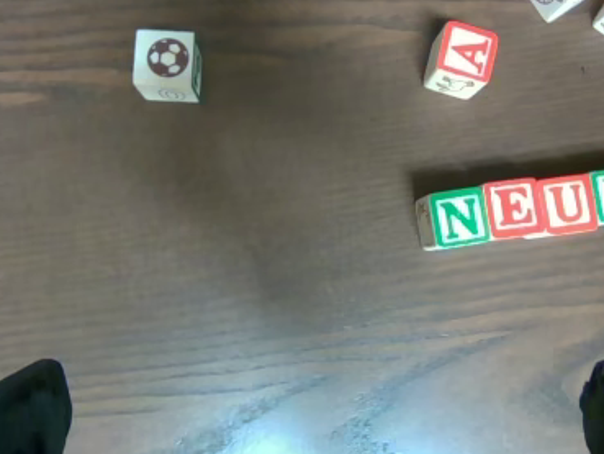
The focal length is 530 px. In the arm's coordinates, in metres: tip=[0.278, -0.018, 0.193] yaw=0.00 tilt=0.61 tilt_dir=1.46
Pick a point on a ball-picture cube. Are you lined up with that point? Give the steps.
Ball-picture cube: pixel (169, 63)
Going straight down, the gripper lands at: (290, 320)
Offset right in the image ≈ -0.066 m
Offset up in the image ≈ 0.131 m
Image right, in the arm's axes = (cos(yaw), sin(yaw)) = (cos(0.00), sin(0.00)) = (1.000, 0.000)
Image up, in the arm's axes = (-sin(yaw), cos(yaw)) = (0.000, 1.000)
Move = offset right × image right + offset up × image up = -0.066 × (1.000, 0.000) + 0.131 × (0.000, 1.000) = (-0.066, 0.131) m
New position = tip + move = (0.278, -0.018) + (-0.066, 0.131) = (0.212, 0.113) m
Distance to move = √((-0.066)² + 0.131²) = 0.147 m
Lined up (within 0.02 m)? 0.147 ≥ 0.02, so no
